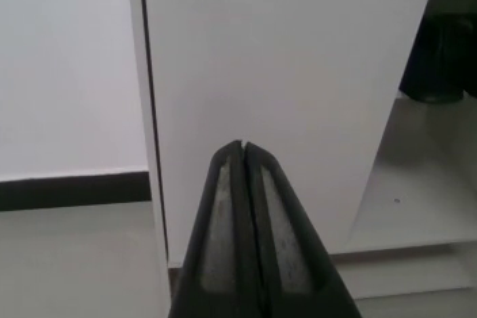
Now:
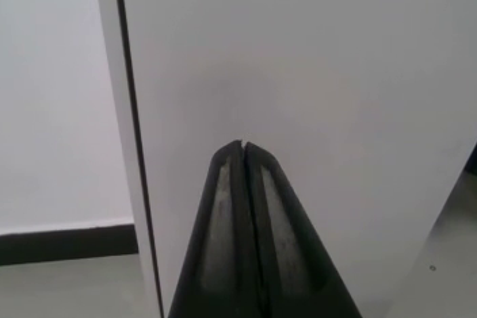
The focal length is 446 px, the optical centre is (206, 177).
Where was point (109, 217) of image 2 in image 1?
[122, 165]
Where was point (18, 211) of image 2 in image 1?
[38, 158]
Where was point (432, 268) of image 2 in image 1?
[396, 200]
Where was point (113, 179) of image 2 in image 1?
[122, 128]
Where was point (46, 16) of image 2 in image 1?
out of view
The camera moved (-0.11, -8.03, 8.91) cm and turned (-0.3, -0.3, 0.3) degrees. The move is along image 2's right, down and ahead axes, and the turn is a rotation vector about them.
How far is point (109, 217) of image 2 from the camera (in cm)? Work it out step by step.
In image 1: (122, 165)
Lens distortion: small
With the camera's turn undone = (122, 165) rotated by (0.3, 0.3, -0.3) degrees = (124, 163)
Parallax in y = 163 - 217 = -54 px
Pixels from centre = 163 - 177 = -14 px
Depth = (focal length * move down - pixels from centre * move ahead) / parallax = (446 * (-8.03) - (-14) * 8.91) / (-54) = (-3581.38 - (-124.74)) / (-54) = -3456.64 / (-54) = 64.0 cm
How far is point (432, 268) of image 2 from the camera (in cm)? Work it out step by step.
In image 1: (396, 200)
Lens distortion: small
With the camera's turn undone = (396, 200) rotated by (0.3, 0.3, -0.3) degrees = (399, 197)
Parallax in y = 197 - 268 = -71 px
Pixels from centre = 197 - 177 = 20 px
Depth = (focal length * move down - pixels from centre * move ahead) / parallax = (446 * (-8.03) - 20 * 8.91) / (-71) = (-3581.38 - 178.2) / (-71) = -3759.58 / (-71) = 53.0 cm
